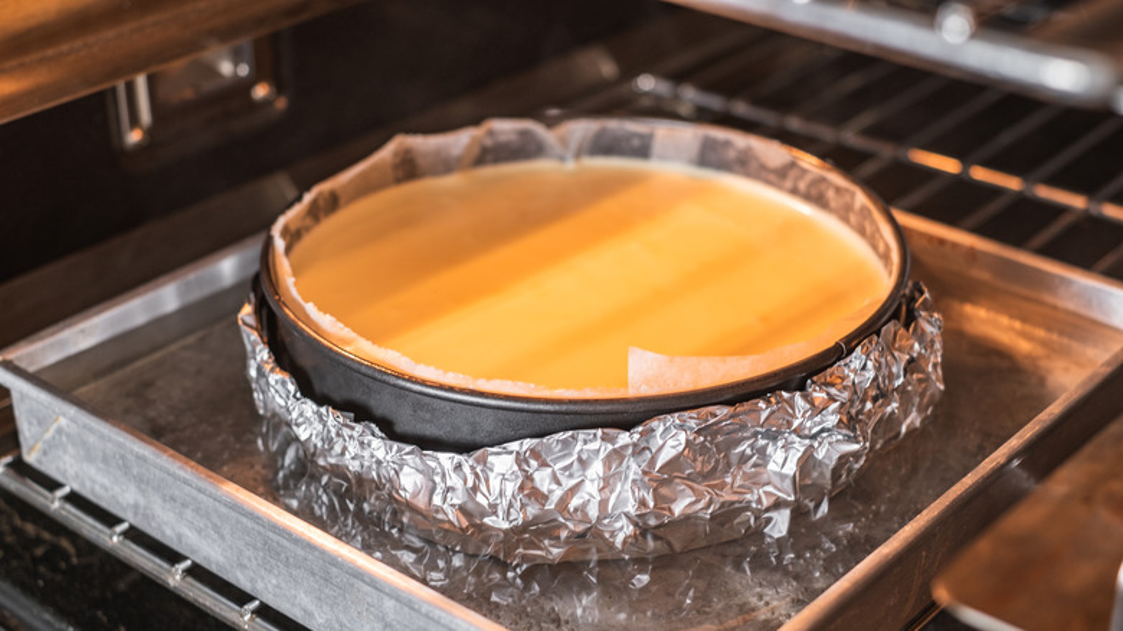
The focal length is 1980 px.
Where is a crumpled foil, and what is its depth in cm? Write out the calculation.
Location: (614, 468)
Endpoints: (285, 468), (930, 411)
Size in the image = √((930 − 285)² + (468 − 411)²) = 648 px
Real size ≈ 24.5 cm
Distance from the camera = focal length × real size ÷ size in the image = 1980 × 24.5 ÷ 648 = 74.9 cm
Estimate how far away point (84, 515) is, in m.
0.821
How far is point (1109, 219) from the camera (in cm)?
102.8
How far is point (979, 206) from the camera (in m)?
1.041
